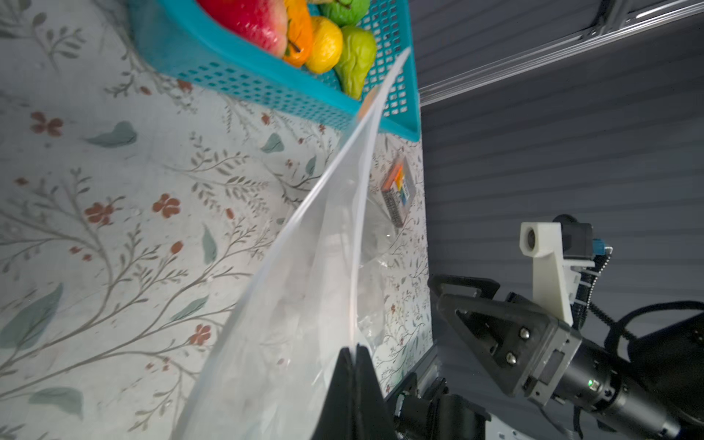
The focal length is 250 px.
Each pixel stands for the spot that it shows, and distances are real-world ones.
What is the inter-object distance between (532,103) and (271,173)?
73.8 cm

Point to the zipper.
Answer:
(358, 228)

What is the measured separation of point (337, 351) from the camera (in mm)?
119

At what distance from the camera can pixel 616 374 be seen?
20.3 centimetres

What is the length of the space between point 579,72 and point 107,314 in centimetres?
94.2

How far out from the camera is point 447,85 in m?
0.773

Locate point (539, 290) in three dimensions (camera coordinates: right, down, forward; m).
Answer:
(0.168, 0.059, 0.221)

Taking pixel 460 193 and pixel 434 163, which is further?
pixel 434 163

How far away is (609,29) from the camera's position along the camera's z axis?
0.569m

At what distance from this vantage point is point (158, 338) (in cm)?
17.0

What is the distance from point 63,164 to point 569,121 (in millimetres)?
875

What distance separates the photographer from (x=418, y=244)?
2.155ft

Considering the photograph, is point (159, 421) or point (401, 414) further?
point (401, 414)

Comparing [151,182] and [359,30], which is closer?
[151,182]

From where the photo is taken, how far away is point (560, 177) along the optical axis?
61.4 centimetres

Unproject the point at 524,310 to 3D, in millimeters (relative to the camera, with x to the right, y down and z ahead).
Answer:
(136, 66, 194)

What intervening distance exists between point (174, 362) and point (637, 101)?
0.921 metres

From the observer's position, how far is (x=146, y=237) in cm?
16.9
